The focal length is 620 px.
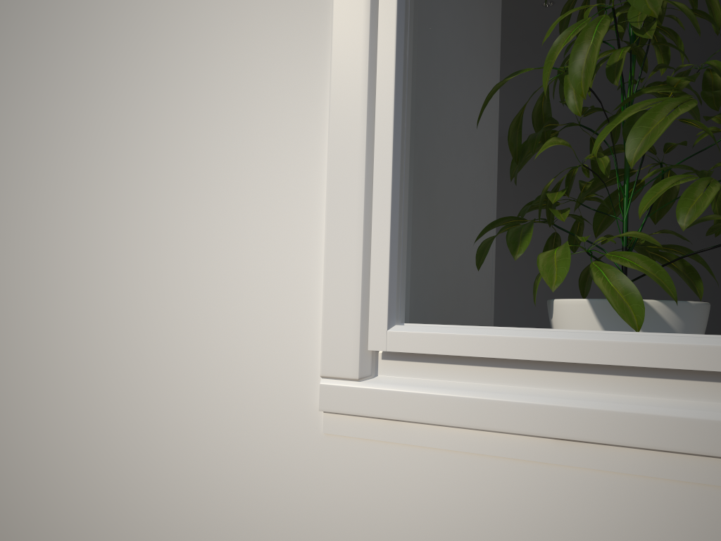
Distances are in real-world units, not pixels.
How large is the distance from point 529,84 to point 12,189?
415cm

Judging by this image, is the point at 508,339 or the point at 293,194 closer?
the point at 508,339

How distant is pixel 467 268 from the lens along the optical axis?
3.55ft

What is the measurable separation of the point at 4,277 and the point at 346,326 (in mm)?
514

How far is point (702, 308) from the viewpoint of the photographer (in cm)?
59

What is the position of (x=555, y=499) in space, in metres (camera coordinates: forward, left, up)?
(0.49, -0.15, -0.16)

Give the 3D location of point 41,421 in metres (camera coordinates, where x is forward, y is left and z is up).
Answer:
(0.77, 0.39, -0.16)

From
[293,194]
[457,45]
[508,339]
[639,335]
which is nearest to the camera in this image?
[639,335]

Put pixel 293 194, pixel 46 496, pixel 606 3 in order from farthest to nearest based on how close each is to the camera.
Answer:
1. pixel 606 3
2. pixel 46 496
3. pixel 293 194

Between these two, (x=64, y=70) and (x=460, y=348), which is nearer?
(x=460, y=348)

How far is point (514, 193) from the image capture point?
557 cm

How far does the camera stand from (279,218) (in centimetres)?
62

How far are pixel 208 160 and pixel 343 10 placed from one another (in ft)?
0.68

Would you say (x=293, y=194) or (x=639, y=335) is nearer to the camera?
(x=639, y=335)

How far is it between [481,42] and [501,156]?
185 inches

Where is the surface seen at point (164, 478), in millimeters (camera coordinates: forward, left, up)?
(674, 212, -198)

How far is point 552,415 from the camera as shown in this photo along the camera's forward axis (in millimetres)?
487

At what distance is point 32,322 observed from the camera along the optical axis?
2.57ft

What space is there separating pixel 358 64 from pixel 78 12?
0.42 m

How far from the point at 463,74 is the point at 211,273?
618 millimetres

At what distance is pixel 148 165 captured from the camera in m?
0.70

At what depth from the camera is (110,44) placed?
742mm

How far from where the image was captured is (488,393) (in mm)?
513
